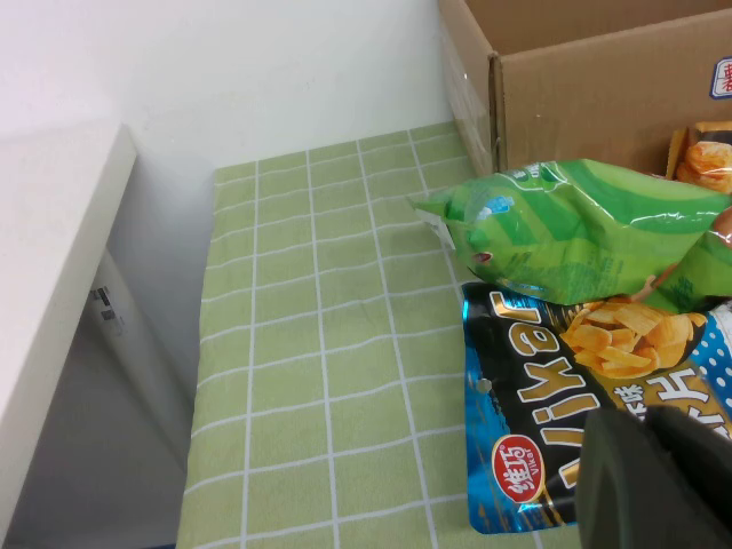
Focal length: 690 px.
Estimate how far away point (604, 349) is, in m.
0.34
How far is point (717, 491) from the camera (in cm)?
8.8
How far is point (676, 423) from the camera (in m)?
0.10
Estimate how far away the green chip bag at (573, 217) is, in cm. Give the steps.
Actual size ≈ 7.2 cm
Edges: (569, 303), (577, 160)
Size in the image = √((577 − 569)² + (303 − 160)²) = 143 px
Depth = focal length × actual size / size in the image = 690 × 7.2 / 143 = 34.7 cm
